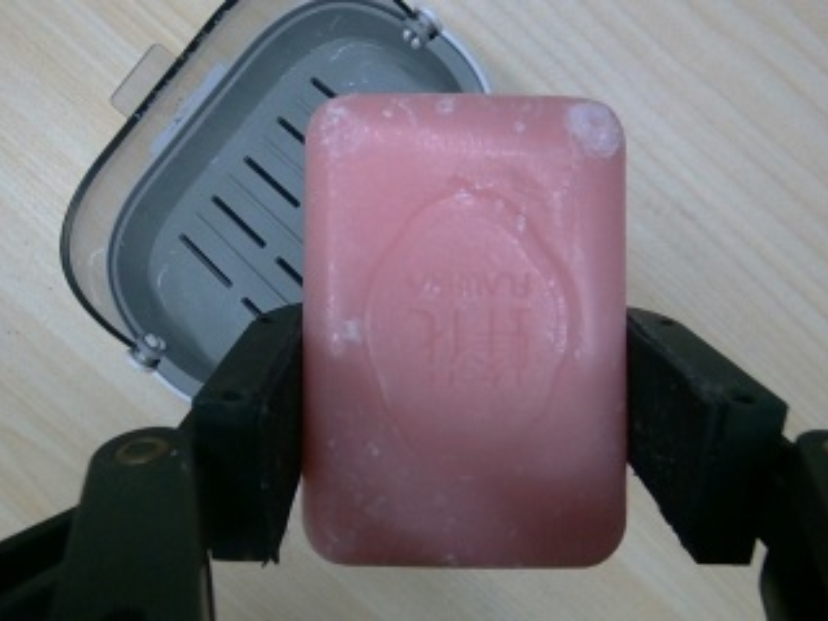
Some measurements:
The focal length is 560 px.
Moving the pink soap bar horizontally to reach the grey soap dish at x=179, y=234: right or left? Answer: left
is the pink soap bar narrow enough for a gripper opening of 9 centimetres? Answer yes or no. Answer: yes
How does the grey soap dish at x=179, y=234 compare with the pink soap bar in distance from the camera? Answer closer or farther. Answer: farther
